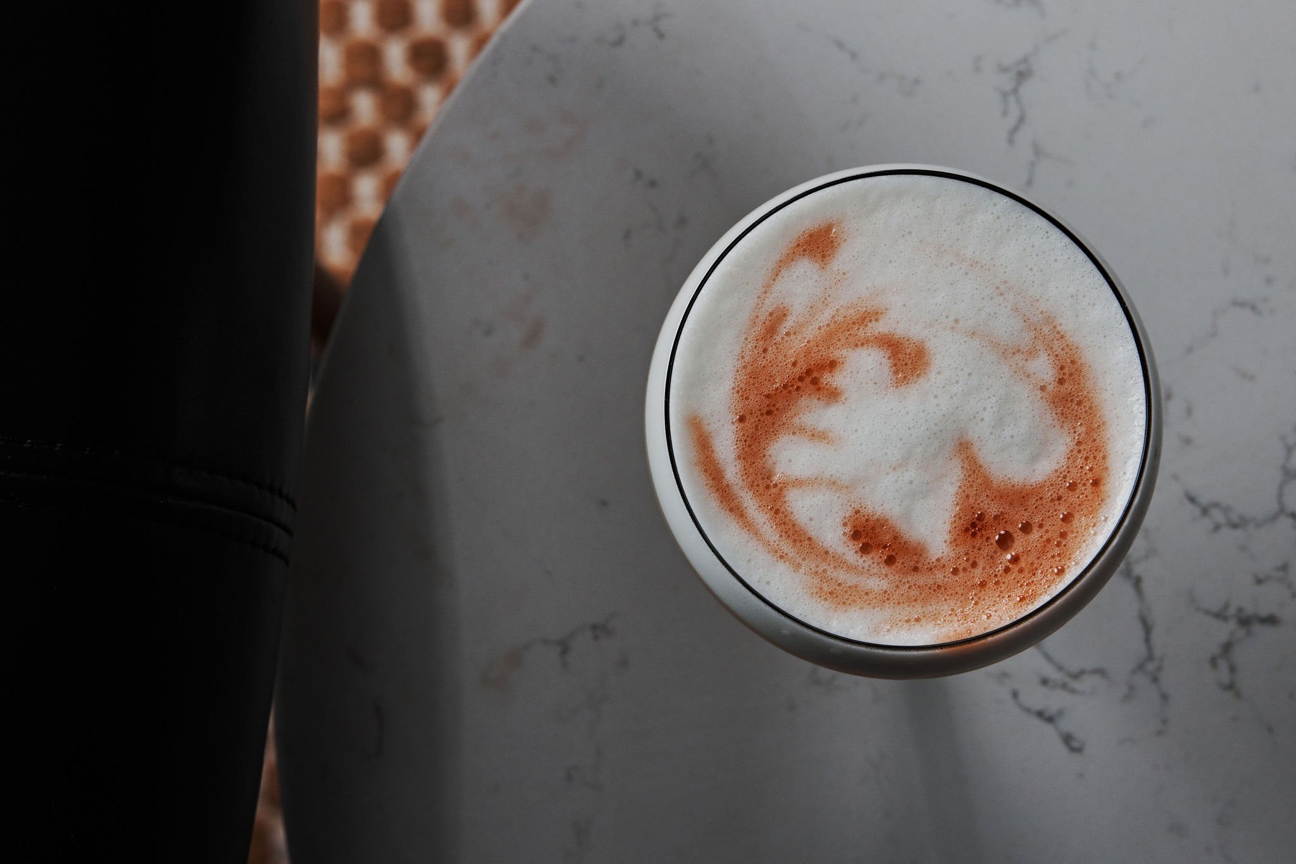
[request] depth from camera for the glass rim at (1147, 419)
Report lengths in mm.
[reply] 240 millimetres
[request] Which is further into the scene, the spot at (50, 318) or the spot at (320, 560)?
[reply] the spot at (320, 560)
[request] I'd like the distance from the camera to the foamy drink at (906, 408). Report lengths in mm.
[reply] 244 millimetres
[request] Let me know the depth of the spot at (1264, 715). Report lengths in mm.
[reply] 281 millimetres
[request] In this photo, does the spot at (78, 98) lie less than 100 millimetres from the point the shot was taken from? (Y/N)
[reply] N
